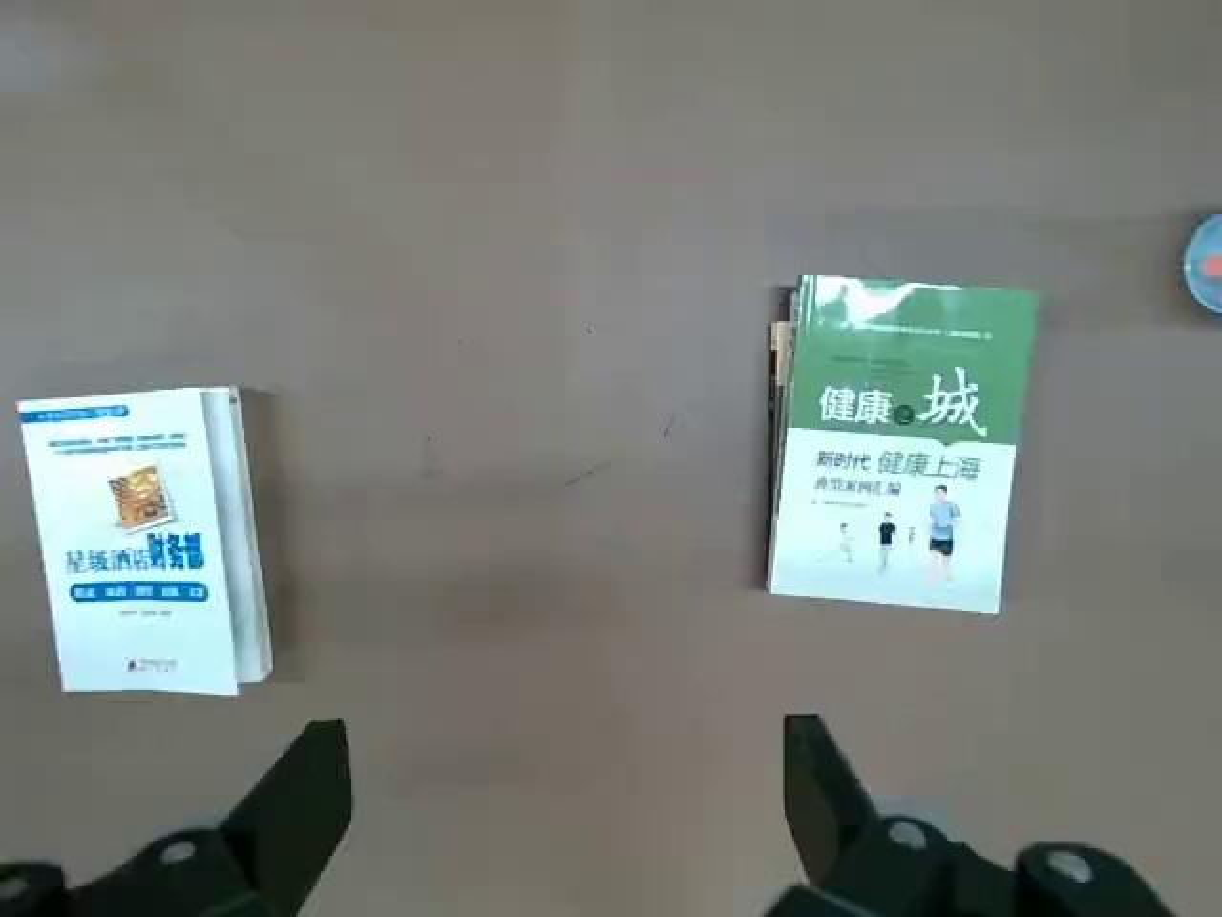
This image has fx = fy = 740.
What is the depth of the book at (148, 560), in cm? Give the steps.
Physical size ≈ 23.1 cm
Edge pixels: (128, 394), (165, 689)
Size in pixels = √((165 - 128)² + (689 - 394)²) = 297 px
Depth = focal length × physical size / size in pixels = 740 × 23.1 / 297 = 57.6 cm
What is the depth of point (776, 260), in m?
0.574
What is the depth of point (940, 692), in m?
0.606
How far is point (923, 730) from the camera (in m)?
0.609
